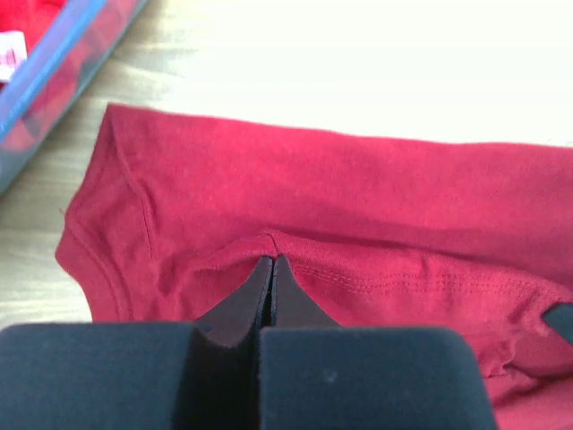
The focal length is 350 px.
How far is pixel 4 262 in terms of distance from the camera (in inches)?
8.30

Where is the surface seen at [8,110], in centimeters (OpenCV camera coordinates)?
(-10.2, -4.0, 12.6)

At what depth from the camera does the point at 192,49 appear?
199mm

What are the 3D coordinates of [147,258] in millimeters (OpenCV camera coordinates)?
(-85, 23, 209)

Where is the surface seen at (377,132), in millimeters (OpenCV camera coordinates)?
(52, -51, 205)

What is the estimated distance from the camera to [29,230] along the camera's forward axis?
20.9cm

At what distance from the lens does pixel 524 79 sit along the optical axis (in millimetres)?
203

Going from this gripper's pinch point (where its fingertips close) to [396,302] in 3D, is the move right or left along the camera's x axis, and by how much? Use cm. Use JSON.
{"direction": "right", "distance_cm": 6.7}

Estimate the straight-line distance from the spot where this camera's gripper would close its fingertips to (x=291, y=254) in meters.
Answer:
0.032

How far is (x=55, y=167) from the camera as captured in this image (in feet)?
0.672

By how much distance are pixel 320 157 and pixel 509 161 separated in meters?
0.111

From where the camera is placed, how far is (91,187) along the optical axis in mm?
202

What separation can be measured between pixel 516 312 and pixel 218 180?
0.187 meters

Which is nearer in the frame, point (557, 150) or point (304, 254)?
point (304, 254)

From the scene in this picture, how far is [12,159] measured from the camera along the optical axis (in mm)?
181

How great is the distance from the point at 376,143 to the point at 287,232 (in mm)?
73

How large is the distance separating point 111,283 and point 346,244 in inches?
5.62

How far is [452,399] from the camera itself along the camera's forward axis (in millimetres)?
29

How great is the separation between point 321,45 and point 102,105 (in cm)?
13.1

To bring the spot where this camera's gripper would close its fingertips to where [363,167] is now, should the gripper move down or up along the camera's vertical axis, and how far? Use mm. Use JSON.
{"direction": "up", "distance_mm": 48}

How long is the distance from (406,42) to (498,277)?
5.60 inches

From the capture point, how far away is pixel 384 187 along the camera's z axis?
204mm

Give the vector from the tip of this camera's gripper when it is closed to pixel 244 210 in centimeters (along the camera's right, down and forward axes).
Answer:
(-1.9, -2.4, 5.5)

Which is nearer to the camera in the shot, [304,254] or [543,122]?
[304,254]
